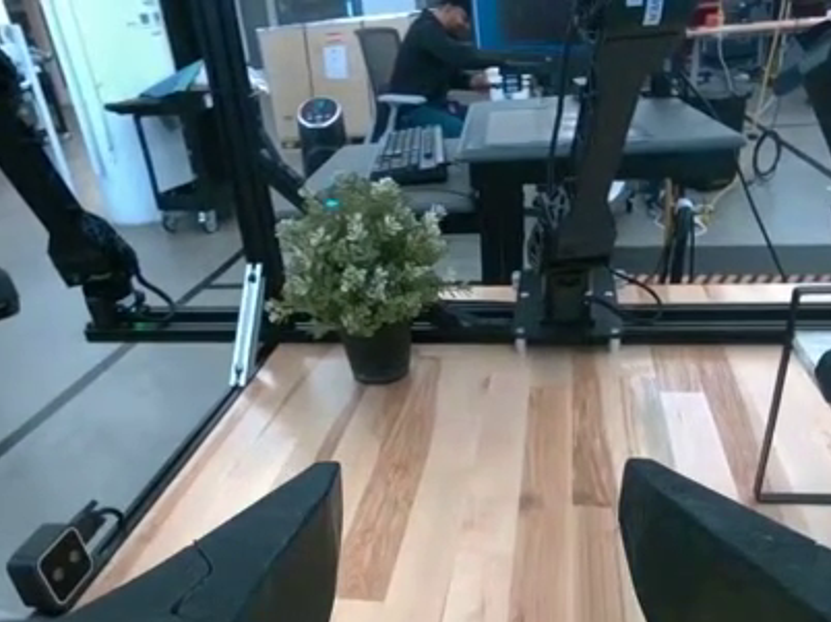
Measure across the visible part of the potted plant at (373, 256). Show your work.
Physical size ≈ 15.2 cm
Edge pixels: (319, 333), (407, 208)
Size in pixels = √((407 − 319)² + (333 − 208)²) = 153 px
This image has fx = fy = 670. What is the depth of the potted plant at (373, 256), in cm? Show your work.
Depth = focal length × physical size ÷ size in pixels = 670 × 15.2 ÷ 153 = 66.6 cm
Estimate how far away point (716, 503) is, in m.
0.087
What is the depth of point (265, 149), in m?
0.766
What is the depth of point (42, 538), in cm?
48.7
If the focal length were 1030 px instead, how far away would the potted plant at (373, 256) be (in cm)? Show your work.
Depth = focal length × physical size ÷ size in pixels = 1030 × 15.2 ÷ 153 = 102.3 cm
